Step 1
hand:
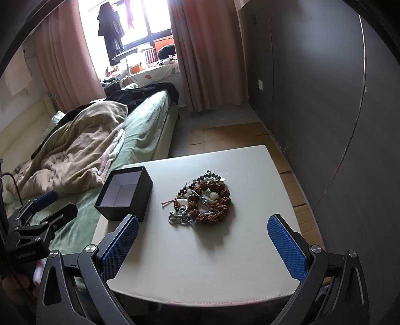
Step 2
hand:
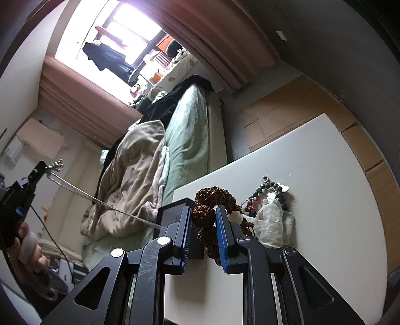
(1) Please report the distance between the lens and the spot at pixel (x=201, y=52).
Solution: ~106.8 cm
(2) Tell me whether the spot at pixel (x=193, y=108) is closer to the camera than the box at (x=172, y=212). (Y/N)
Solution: N
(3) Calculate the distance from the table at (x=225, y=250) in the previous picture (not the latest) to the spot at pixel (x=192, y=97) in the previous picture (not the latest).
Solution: ~155.2 cm
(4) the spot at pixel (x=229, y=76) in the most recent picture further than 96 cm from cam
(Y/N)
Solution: Y
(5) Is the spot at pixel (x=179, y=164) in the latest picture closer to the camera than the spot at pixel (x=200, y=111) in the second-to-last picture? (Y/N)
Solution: Y
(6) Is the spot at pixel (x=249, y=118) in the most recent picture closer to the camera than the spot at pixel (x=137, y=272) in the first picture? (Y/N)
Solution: N
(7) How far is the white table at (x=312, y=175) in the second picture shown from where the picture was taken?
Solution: ~19.0 cm
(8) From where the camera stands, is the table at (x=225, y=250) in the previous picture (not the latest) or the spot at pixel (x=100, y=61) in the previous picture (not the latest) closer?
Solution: the table at (x=225, y=250) in the previous picture (not the latest)
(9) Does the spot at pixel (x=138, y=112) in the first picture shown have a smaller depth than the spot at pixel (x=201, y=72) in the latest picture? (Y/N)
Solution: Y
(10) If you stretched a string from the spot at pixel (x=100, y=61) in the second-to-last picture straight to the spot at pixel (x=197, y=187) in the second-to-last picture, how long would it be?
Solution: ~257.7 cm
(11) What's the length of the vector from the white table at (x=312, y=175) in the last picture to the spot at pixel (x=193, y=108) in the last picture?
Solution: ~78.9 cm
